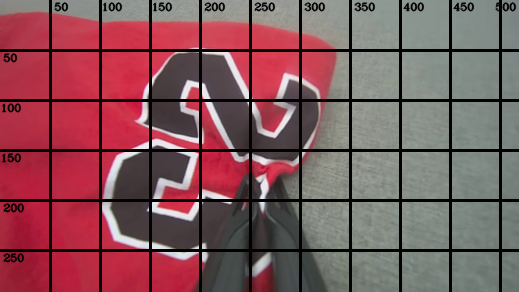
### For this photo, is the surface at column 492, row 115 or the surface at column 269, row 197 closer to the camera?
The surface at column 269, row 197.

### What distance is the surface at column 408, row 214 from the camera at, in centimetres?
8.9 cm.

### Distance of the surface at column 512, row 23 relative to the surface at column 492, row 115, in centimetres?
11.5 cm.

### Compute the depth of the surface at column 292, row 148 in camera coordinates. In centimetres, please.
9.3 cm.

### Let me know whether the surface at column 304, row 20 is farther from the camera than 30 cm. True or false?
False.

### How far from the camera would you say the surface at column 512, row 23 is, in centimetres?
16.5 cm.

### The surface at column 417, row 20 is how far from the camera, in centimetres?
17.1 cm.

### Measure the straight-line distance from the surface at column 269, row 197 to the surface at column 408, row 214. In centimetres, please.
5.5 cm.

